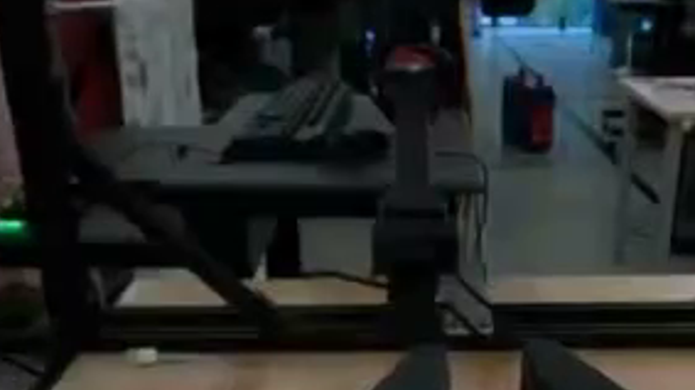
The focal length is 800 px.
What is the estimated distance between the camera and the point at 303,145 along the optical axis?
1.146m

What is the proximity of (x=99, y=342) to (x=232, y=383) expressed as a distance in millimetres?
160

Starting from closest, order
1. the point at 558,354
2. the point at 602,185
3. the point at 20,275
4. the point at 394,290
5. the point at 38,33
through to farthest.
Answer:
the point at 558,354
the point at 38,33
the point at 394,290
the point at 20,275
the point at 602,185

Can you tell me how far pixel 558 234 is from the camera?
3.302 m

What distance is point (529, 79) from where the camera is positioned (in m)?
4.312

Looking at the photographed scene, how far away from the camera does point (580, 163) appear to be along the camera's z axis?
414.2cm

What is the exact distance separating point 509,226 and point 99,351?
2737mm

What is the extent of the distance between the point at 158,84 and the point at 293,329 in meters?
1.714

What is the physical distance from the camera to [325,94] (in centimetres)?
134.5

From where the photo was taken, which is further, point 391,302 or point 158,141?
point 158,141

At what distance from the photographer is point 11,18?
28.54 inches

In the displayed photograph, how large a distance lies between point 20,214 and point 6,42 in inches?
17.64

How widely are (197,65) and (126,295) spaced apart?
1.931m

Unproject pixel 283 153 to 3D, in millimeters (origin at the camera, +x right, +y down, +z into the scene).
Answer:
(-89, -58, 1150)

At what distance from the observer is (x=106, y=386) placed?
76.8 cm

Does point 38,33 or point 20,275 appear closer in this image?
point 38,33

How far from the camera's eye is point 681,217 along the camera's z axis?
3.031 meters

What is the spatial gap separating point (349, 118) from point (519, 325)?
51.2cm

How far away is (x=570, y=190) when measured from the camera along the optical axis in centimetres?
379.6

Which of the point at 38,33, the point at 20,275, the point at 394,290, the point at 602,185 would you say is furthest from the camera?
the point at 602,185

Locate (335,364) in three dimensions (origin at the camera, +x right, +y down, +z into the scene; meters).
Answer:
(-0.011, 0.170, 0.790)

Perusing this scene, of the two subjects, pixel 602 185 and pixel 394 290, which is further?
pixel 602 185

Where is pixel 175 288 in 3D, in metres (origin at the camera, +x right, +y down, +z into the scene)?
(-0.202, 0.112, 0.955)
